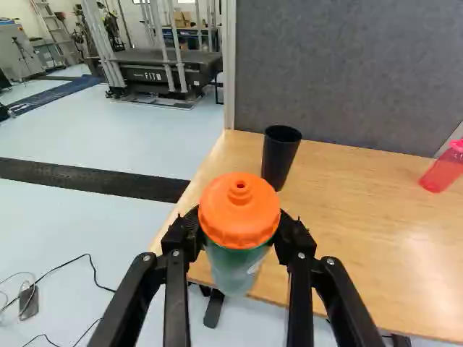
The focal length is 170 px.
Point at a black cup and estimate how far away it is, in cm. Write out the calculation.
Location: (275, 173)
Opposite edges: (263, 151), (292, 162)
Apparent size = √((292 - 263)² + (162 - 151)²) = 31 px
Actual size ≈ 7.4 cm
Depth = focal length × actual size / apparent size = 170 × 7.4 / 31 = 40.6 cm
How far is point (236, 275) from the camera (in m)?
0.180
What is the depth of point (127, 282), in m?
0.101
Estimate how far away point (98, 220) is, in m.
1.222
